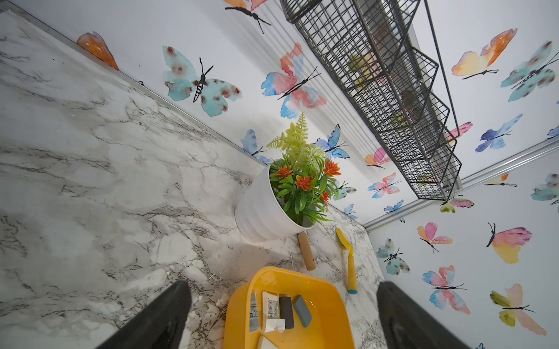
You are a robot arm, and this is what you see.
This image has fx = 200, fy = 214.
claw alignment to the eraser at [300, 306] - 3 cm to the right and 27 cm down
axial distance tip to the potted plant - 21 cm
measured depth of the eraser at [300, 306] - 36 cm
